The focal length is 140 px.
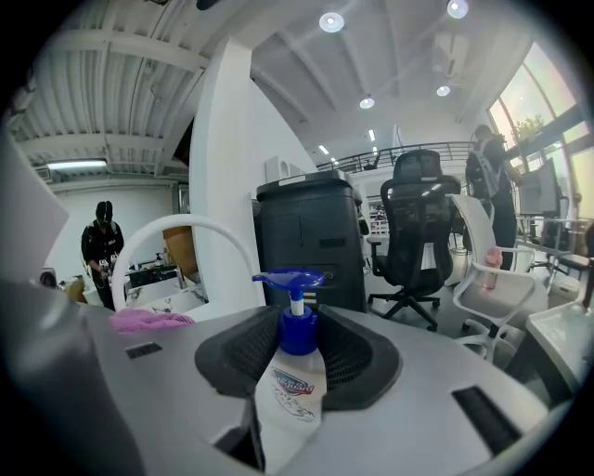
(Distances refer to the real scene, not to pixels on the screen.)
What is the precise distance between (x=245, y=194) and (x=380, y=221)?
5.088 m

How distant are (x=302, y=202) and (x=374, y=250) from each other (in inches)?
27.38

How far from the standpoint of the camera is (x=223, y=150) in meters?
0.550

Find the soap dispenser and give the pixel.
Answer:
(291, 373)

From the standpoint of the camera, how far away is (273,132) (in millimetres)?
2115

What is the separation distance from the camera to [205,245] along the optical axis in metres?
0.559

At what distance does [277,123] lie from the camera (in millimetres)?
2219

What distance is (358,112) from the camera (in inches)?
152.53

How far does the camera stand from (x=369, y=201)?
4.642 metres

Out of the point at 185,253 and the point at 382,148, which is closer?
the point at 185,253

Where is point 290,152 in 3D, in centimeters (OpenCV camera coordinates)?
(-13.4, -166.4, 251.1)

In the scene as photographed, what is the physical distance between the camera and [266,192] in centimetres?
67.5

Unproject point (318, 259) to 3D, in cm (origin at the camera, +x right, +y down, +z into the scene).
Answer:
(10.0, 10.6, 65.8)

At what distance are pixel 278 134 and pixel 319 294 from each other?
272.5 cm

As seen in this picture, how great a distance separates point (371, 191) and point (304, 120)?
3842 mm

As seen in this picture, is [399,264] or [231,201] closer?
[231,201]

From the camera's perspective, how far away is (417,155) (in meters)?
0.546

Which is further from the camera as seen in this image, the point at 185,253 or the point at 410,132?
the point at 410,132
